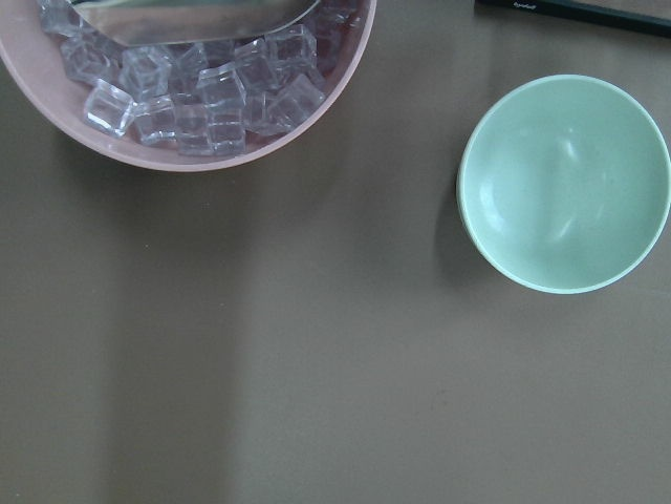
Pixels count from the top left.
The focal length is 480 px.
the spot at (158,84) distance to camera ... 283 millimetres
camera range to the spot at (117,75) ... 282 millimetres
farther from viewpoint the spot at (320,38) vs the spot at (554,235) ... the spot at (554,235)
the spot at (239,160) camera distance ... 249 millimetres
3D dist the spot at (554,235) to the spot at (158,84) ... 283 millimetres
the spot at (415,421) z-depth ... 359 millimetres
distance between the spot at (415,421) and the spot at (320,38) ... 271 millimetres
